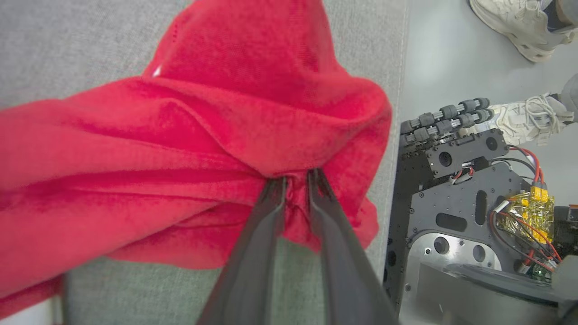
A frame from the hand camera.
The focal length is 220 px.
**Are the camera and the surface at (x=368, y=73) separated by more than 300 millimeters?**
Nope.

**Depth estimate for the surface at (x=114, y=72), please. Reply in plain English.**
112 millimeters.

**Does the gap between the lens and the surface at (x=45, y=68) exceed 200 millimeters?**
Nope.

